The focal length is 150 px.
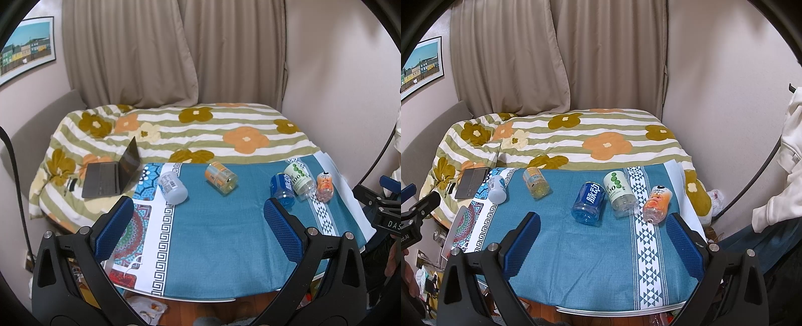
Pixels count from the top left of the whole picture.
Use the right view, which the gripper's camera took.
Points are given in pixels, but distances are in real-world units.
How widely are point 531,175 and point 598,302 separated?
0.360 metres

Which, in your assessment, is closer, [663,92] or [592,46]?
[592,46]

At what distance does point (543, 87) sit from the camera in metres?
1.187

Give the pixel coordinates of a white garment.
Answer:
(787, 163)

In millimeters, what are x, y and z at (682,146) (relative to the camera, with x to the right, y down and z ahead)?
(634, -189, 1094)

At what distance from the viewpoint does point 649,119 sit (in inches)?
46.98

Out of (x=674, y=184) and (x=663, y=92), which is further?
(x=663, y=92)

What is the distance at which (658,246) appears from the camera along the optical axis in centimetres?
30.8

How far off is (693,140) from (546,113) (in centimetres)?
124.9

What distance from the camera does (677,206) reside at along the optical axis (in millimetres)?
382

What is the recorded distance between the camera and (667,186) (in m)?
0.438

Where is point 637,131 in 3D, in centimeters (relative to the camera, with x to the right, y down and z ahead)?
(25.0, -27.8, 103.5)

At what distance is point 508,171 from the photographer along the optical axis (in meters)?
0.500

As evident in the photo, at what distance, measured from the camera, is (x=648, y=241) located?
321mm

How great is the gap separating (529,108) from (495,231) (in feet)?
4.515

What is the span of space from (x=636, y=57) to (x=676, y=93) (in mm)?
504

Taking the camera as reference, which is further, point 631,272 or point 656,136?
point 656,136

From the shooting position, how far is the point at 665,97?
1.243m

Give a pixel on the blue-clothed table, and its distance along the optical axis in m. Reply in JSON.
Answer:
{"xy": [577, 251], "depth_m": 0.308}
